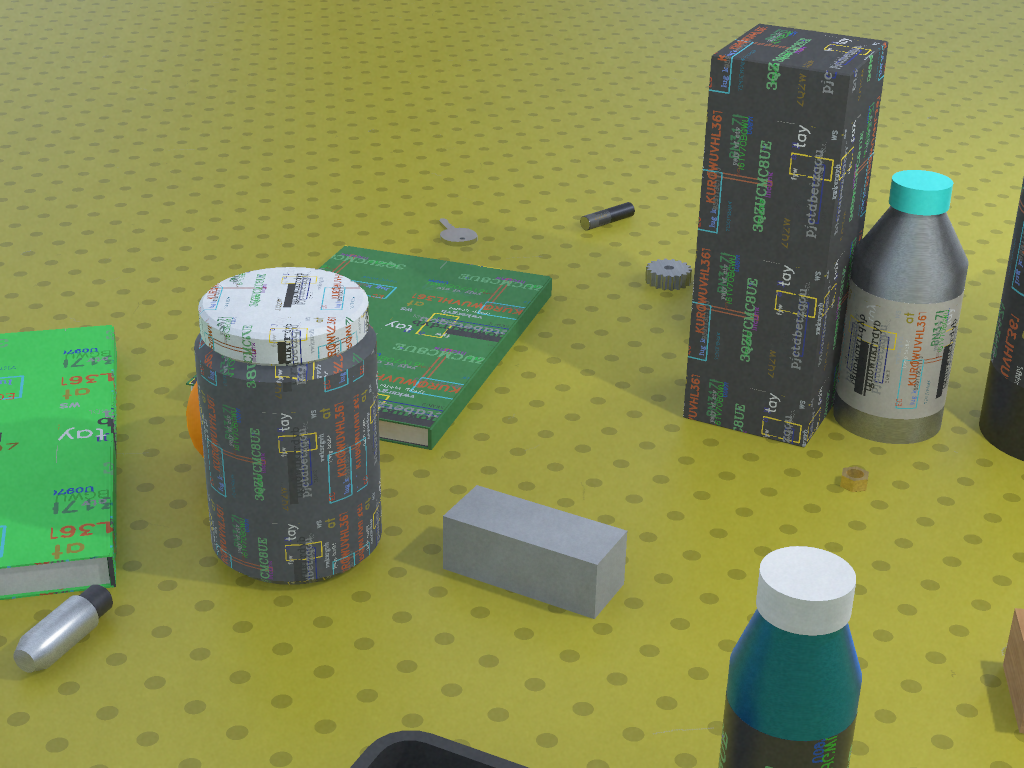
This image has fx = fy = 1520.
The camera is separated from the key at x=456, y=235 by 1036 mm.
Between the battery at x=607, y=216 and the block at x=535, y=550, the one closer to the camera is the block.
As far as I can tell, the jar at x=289, y=423 is 633 mm from the camera.
From where the picture was taken, the surface at x=130, y=551 is about 698 mm away.
The estimated depth of the surface at x=810, y=260 from the camera is 747 mm.
The segment joining the jar at x=289, y=423 and the battery at x=607, y=216 has a length of 476 mm.
